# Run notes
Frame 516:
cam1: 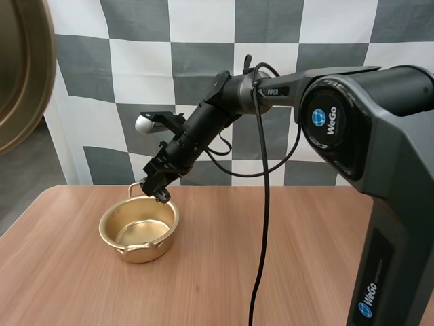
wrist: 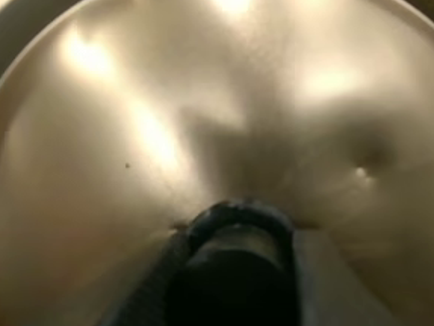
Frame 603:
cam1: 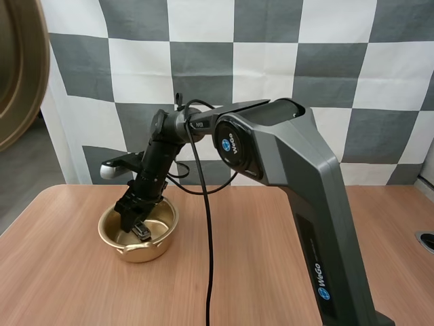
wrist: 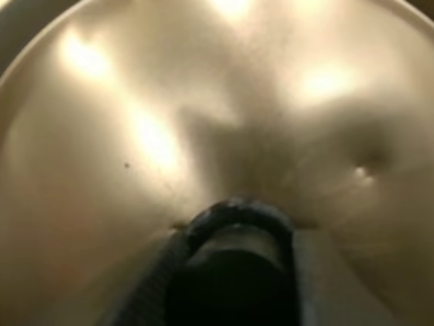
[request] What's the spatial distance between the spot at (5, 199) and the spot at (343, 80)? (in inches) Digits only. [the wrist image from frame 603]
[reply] 4
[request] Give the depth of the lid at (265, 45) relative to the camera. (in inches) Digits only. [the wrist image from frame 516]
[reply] 6
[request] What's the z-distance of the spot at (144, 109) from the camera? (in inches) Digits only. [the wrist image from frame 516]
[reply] 6
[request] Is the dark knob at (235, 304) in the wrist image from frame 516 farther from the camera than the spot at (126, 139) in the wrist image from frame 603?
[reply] no
